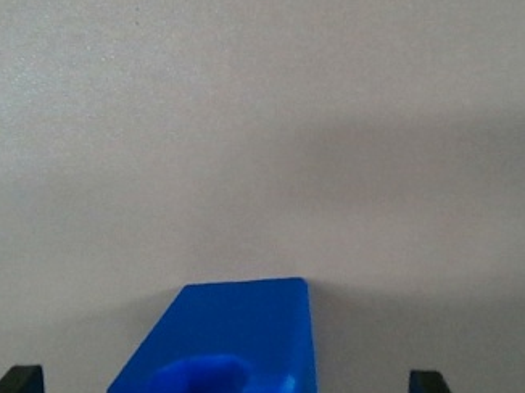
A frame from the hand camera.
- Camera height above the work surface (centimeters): 21.5
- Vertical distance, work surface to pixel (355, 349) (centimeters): 0.0
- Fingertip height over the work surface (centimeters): 6.8
